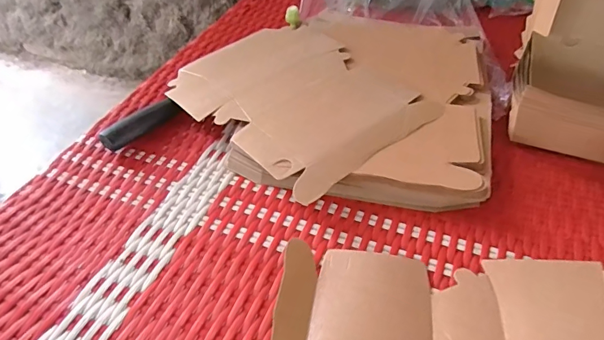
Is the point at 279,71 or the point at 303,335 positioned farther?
the point at 279,71

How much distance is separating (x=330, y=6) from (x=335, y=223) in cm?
42.0

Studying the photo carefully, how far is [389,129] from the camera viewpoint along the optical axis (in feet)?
1.444

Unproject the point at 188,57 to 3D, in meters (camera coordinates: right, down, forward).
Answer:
(-0.161, -0.160, 0.610)

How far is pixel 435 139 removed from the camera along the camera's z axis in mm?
423

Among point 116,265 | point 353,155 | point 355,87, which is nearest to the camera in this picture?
point 116,265

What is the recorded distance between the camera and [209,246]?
1.225ft

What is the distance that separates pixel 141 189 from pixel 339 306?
229 mm

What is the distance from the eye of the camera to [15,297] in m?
0.336

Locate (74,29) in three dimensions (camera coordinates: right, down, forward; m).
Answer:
(-1.001, -0.617, 1.888)

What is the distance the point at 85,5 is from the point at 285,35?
157.5cm

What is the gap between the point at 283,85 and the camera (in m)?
0.509

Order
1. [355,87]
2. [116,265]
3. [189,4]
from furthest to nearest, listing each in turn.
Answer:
[189,4], [355,87], [116,265]

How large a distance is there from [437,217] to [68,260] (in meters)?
0.326

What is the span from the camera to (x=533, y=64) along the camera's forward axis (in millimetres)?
470

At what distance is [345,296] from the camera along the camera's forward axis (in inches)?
13.18

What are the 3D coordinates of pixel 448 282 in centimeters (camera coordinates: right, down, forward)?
(11.8, 9.1, 34.7)

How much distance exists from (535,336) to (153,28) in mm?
1746

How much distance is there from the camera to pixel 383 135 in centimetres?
43.3

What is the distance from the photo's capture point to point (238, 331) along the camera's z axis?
0.318 m

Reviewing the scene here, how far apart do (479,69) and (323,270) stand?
1.039ft

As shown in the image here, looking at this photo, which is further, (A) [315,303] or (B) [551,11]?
(B) [551,11]

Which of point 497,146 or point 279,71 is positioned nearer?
point 497,146
